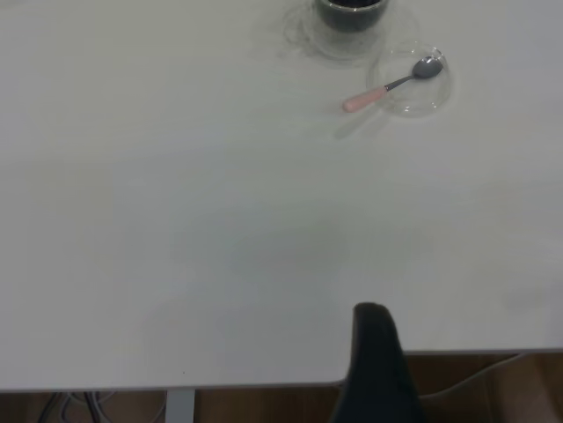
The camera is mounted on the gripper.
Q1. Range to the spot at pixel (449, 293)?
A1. 482 mm

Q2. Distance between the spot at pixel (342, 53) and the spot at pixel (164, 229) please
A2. 275 mm

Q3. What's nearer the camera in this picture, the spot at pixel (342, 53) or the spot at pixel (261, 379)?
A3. The spot at pixel (261, 379)

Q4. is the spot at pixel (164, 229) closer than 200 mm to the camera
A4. No

